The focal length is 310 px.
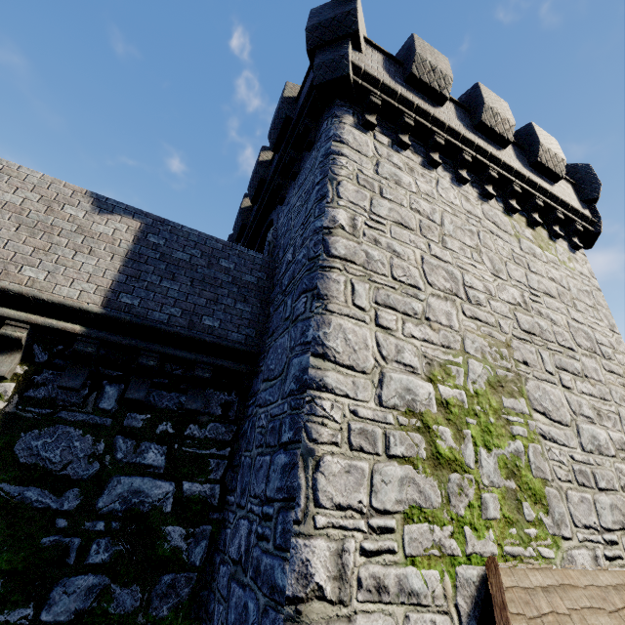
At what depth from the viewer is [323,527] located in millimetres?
3361

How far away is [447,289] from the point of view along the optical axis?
615 cm

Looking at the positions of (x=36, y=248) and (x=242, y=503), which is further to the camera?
(x=36, y=248)

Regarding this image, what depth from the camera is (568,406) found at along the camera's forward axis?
6.31m

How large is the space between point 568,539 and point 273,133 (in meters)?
12.0

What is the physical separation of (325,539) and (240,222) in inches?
491

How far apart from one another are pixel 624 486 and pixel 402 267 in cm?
603

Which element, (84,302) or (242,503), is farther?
(84,302)

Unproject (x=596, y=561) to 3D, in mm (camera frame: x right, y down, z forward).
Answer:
(4440, 3890, 4891)

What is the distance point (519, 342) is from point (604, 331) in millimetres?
4185

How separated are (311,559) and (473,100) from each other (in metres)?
12.1

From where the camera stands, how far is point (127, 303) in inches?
229

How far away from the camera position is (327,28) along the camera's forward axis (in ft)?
25.6

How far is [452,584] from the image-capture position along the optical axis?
3.72 meters

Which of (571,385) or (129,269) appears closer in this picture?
(129,269)

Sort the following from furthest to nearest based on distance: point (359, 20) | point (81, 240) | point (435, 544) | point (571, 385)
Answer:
point (359, 20), point (571, 385), point (81, 240), point (435, 544)

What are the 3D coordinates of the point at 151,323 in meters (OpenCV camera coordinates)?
(-2.98, 0.21, 5.80)

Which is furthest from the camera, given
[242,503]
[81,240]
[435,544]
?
[81,240]

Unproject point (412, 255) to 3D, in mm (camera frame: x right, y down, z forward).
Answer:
(1958, -1118, 6113)

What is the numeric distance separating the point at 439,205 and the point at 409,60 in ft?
14.3

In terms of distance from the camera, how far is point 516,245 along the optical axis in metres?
8.33

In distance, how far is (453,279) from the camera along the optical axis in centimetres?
638

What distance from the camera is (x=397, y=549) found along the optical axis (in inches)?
142
